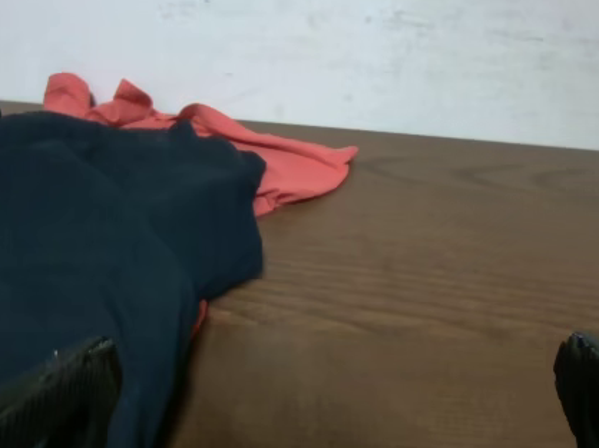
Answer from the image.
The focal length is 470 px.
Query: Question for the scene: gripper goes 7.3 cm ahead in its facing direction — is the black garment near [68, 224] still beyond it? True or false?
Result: true
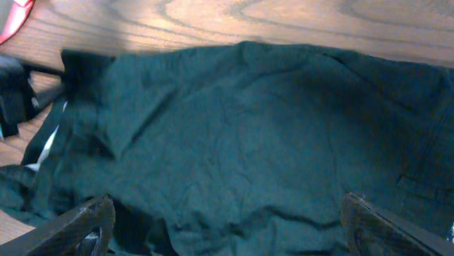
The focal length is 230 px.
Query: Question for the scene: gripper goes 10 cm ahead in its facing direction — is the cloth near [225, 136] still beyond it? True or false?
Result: true
